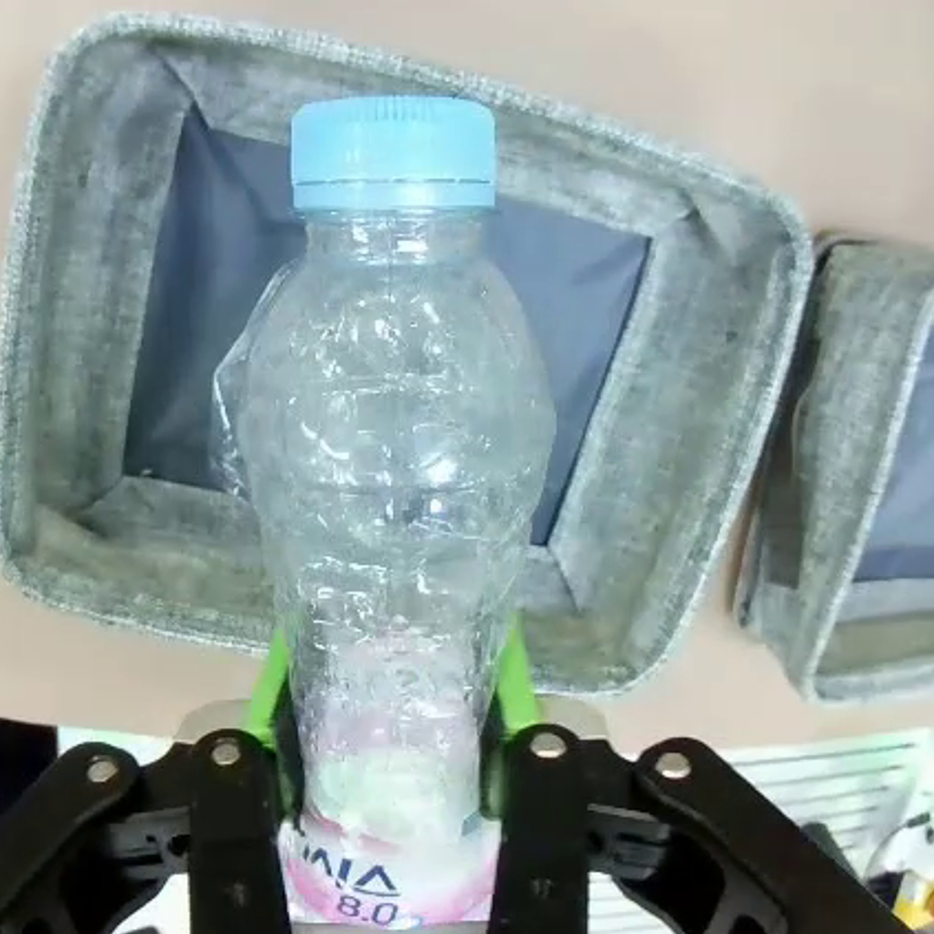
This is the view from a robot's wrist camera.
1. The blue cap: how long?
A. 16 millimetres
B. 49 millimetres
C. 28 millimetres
C
